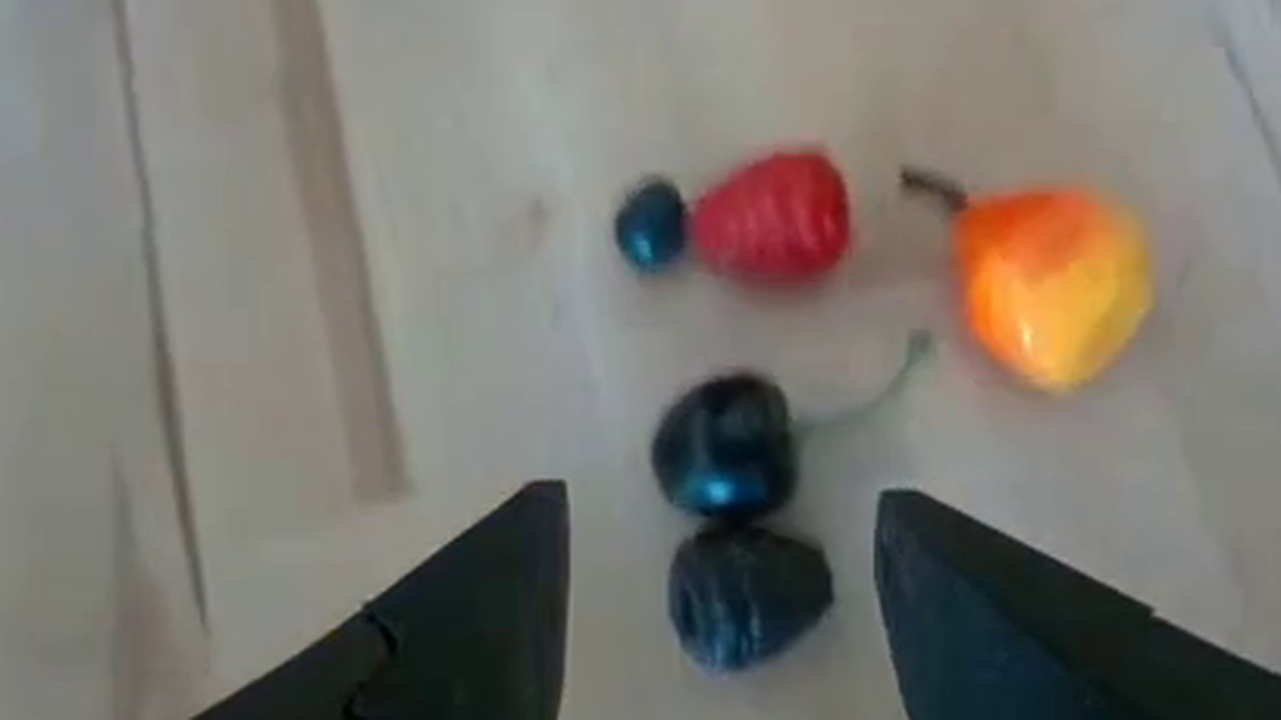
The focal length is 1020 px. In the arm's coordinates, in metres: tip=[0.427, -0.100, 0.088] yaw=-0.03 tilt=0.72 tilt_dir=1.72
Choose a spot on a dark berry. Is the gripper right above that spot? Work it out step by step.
Dark berry: pixel (740, 596)
Where the gripper would land: (748, 588)
Gap right in the picture ~ -0.001 m
Gap up in the picture ~ -0.001 m
Picture right, in the arm's axes = (cos(yaw), sin(yaw)) = (cos(-0.03), sin(-0.03)) = (1.000, -0.030)
Picture up, in the arm's axes = (-sin(yaw), cos(yaw)) = (0.030, 1.000)
Move = gap right * picture right + gap up * picture up = -0.001 * (1.000, -0.030) + (-0.001) * (0.030, 1.000) = (-0.001, -0.001) m
Goal = tip + move = (0.427, -0.100) + (-0.001, -0.001) = (0.426, -0.101) m
Length of the move = sqrt((-0.001)**2 + (-0.001)**2) = 0.001 m
Lined up (within 0.02 m)? 0.001 < 0.02, so yes
